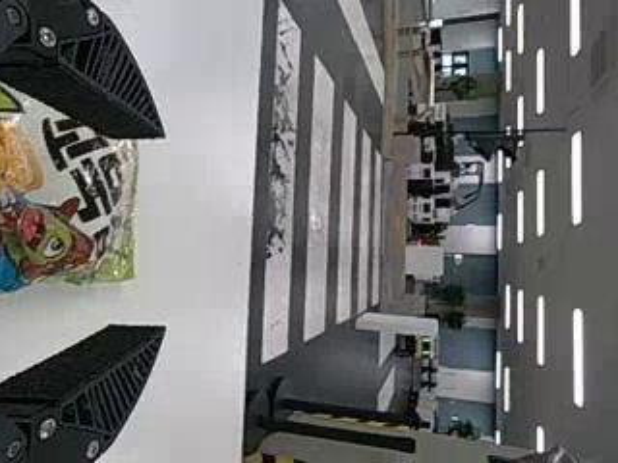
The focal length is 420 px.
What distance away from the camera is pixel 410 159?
22.196 feet

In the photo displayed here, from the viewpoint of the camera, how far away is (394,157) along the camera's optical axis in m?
6.707

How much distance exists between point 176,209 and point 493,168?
1383.9 cm

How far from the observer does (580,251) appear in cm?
550.6

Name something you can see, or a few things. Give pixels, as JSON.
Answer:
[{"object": "bag", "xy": [37, 213]}]

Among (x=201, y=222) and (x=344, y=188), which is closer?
(x=201, y=222)

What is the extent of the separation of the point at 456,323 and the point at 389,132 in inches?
341.51

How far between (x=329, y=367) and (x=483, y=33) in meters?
12.054

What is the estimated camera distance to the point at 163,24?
17.52 inches

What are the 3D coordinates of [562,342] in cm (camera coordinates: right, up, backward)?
(378.9, -166.0, -623.2)

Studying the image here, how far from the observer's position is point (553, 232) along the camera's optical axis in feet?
22.779

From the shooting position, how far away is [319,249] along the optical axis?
3481 millimetres

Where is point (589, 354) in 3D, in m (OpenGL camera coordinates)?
(3.425, -1.497, -5.086)

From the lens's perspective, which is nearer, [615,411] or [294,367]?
[294,367]

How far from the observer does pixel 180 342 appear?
48.1 cm

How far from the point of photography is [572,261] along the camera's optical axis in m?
5.883

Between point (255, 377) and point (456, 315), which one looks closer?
point (255, 377)

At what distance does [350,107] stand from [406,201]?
4247 mm
